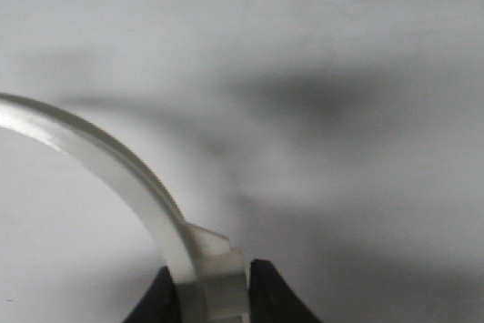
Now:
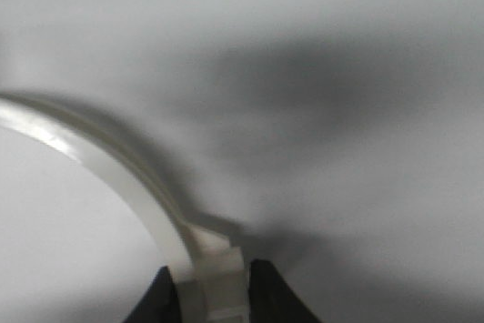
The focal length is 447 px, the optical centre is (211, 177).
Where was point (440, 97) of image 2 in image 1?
[235, 129]
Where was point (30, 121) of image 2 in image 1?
moved
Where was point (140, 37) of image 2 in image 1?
[8, 81]
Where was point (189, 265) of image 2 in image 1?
moved
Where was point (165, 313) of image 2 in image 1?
on the gripper
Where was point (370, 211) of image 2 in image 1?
[186, 214]
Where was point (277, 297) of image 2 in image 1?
on the gripper
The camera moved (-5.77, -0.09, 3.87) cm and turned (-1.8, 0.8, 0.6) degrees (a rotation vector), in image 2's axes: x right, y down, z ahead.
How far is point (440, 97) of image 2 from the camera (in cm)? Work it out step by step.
Same point in image 1: (235, 129)
Lens distortion: small
With the camera's turn undone = (235, 129) rotated by (1.8, -0.8, -0.6) degrees = (228, 115)
Shift in x = 228 - 440 = -212 px
Pixels from centre = 228 - 211 = 17 px
Depth = (focal length · move right - pixels from centre · move ahead) / shift = (447 · (-5.77) - 17 · 3.87) / (-212) = (-2579.19 - 65.79) / (-212) = -2644.98 / (-212) = 12.5 cm
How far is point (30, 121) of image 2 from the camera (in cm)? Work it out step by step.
Same point in image 1: it moved, so can't triangulate
Depth by eye ≈ 10.6 cm
